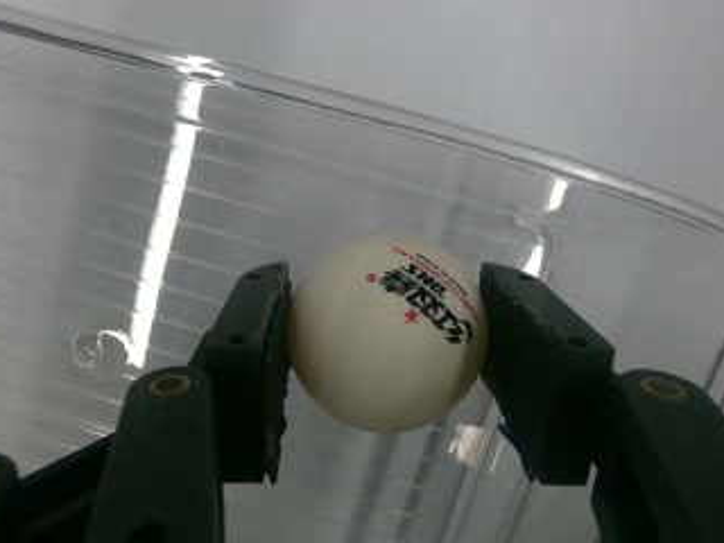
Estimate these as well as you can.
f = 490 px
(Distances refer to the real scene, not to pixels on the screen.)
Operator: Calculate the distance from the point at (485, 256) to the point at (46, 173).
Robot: Roughly 141 mm.
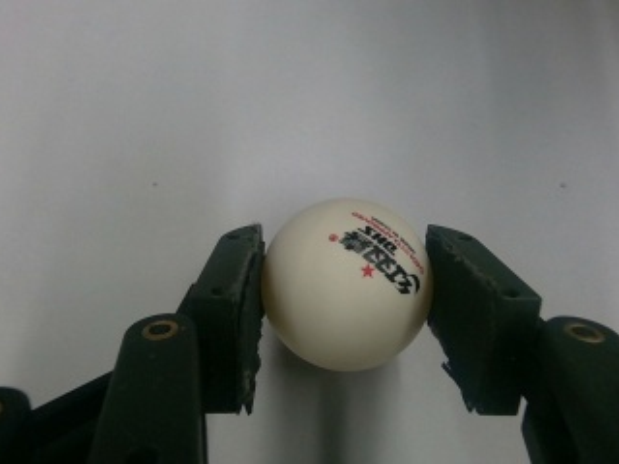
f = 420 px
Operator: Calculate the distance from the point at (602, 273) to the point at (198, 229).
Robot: Roughly 132 mm.
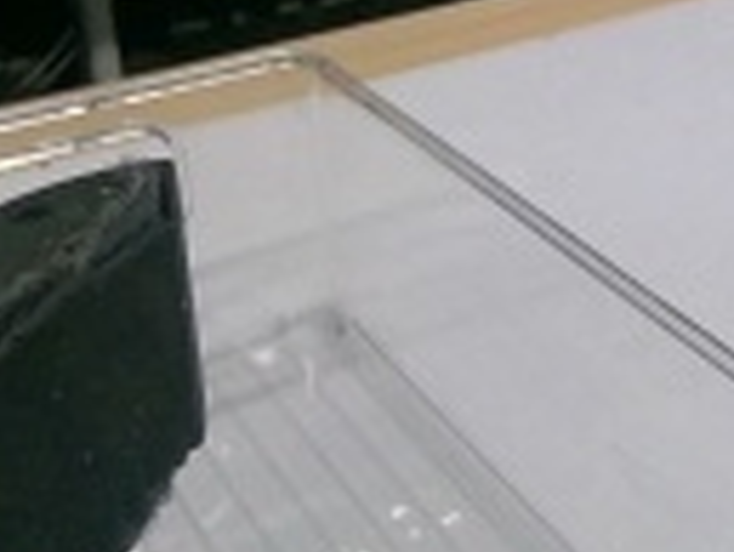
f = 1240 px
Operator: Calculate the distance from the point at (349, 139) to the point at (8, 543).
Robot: Roughly 246 mm.
